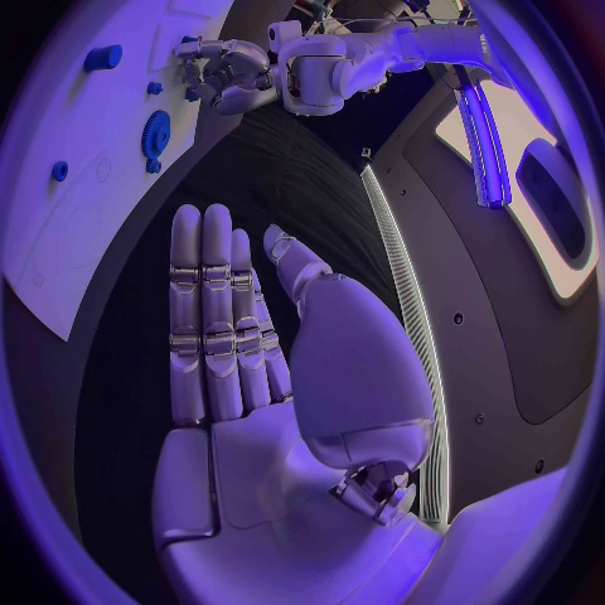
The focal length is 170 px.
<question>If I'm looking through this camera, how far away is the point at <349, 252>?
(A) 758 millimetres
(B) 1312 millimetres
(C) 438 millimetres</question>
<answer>(B) 1312 millimetres</answer>
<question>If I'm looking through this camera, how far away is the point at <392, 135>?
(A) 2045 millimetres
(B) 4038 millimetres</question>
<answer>(A) 2045 millimetres</answer>
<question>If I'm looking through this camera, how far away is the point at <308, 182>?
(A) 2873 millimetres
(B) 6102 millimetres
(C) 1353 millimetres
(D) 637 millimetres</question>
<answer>(C) 1353 millimetres</answer>
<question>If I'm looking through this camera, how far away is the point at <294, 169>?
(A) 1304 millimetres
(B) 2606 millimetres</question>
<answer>(A) 1304 millimetres</answer>
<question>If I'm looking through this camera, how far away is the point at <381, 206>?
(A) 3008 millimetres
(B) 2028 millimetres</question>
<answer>(B) 2028 millimetres</answer>
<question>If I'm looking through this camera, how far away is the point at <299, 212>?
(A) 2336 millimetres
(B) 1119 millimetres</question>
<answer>(B) 1119 millimetres</answer>
